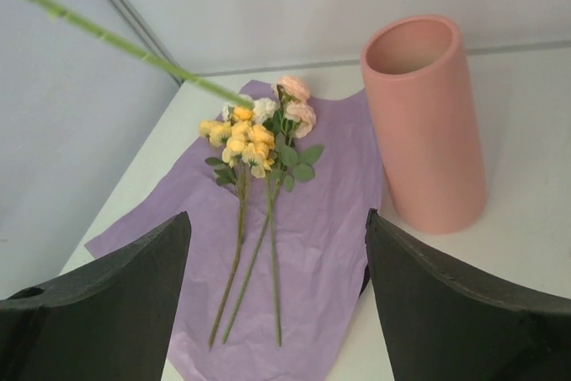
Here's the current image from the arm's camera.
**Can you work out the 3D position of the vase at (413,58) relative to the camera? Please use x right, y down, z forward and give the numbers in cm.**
(13.1, -12.0, 36.0)

